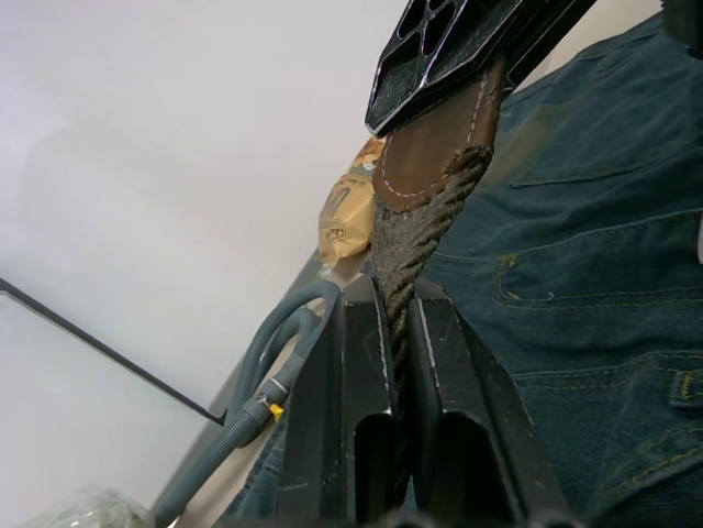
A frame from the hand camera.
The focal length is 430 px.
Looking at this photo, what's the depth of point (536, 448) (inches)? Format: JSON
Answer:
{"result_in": 2.3}
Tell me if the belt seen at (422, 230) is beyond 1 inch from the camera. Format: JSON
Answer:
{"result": true}
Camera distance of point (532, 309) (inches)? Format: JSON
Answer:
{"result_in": 8.9}
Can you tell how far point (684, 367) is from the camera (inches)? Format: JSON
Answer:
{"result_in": 5.7}
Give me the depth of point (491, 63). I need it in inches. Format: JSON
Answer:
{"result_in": 3.5}
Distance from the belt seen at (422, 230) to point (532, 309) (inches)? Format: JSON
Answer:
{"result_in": 6.6}
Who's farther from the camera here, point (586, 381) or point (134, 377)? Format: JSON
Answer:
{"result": "point (134, 377)"}
